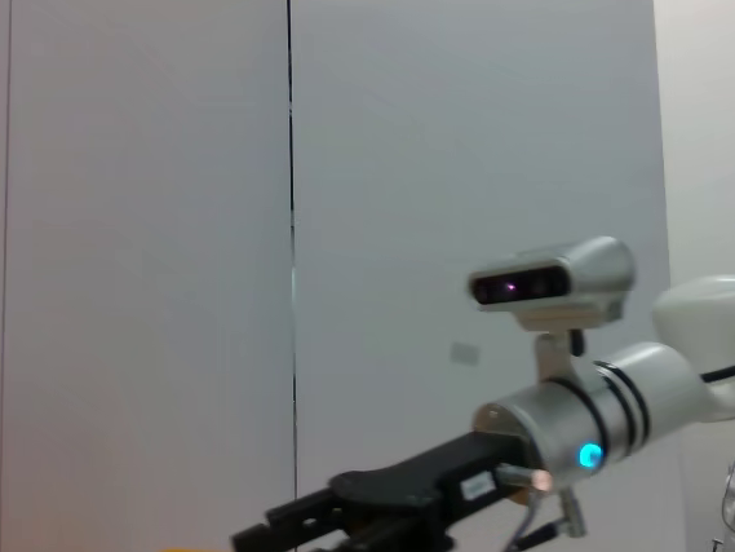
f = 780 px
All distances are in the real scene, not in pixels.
The vector from the spot at pixel 717,519 to the spot at pixel 7,394 has a length of 223.1 cm.
The spot at pixel 7,394 appears at a camera distance of 52.7 cm.
Going straight from the spot at pixel 700,78 to the spot at pixel 649,98 covers 173.7 cm.
The nearer to the camera, of the spot at pixel 421,233 and the spot at pixel 700,78, is the spot at pixel 421,233.
